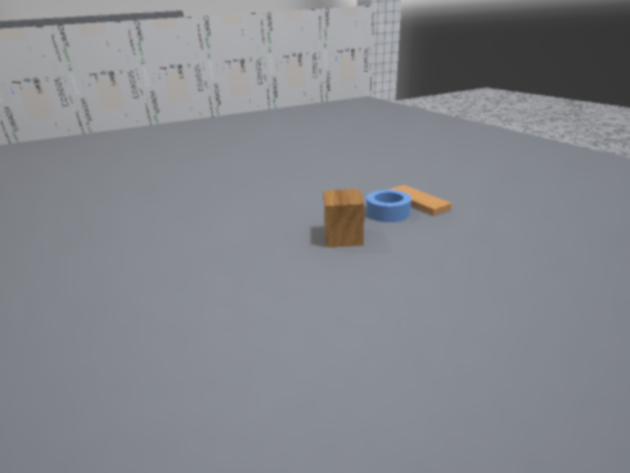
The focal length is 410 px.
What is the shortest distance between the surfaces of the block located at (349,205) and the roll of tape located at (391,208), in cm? 2.6
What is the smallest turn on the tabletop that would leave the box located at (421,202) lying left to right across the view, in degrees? 58
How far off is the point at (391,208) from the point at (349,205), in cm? 7.6
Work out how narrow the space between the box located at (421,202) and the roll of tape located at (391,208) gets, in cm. 0.9
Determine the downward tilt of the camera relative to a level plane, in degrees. 27
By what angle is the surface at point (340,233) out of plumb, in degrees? 0
